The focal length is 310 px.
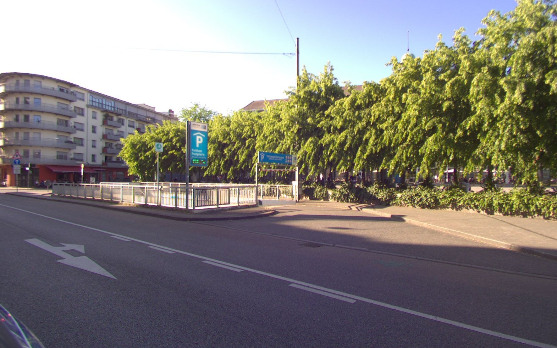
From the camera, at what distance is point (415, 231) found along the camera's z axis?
9.46m

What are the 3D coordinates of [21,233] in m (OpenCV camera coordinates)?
(-7.01, 1.58, 8.33)

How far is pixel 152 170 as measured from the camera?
33465 mm

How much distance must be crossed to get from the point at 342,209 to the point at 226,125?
17.0 m

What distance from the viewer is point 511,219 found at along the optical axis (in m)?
11.0

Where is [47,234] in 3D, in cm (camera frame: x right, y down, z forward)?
(-623, 158, 826)

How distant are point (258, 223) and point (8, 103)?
6068 cm

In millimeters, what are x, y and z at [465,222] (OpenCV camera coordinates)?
(6116, 1547, 10538)

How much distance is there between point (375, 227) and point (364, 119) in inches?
296

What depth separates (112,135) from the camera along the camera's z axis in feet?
216

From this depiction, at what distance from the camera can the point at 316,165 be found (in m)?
19.9

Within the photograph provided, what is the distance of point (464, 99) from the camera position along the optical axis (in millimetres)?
13116

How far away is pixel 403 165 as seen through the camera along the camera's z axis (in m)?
15.1

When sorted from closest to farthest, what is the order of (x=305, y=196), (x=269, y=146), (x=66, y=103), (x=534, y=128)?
(x=534, y=128) < (x=305, y=196) < (x=269, y=146) < (x=66, y=103)

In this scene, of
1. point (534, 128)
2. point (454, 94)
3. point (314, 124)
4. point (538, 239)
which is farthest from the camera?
point (314, 124)

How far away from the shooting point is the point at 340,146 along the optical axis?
1742 cm

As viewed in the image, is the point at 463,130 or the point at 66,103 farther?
the point at 66,103

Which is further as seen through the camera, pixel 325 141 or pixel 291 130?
pixel 291 130

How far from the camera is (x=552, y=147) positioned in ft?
35.7

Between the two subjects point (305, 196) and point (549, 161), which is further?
point (305, 196)

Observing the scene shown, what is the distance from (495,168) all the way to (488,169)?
295 millimetres

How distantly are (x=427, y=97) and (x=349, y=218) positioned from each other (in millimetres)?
6219

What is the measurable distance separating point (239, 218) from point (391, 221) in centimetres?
561
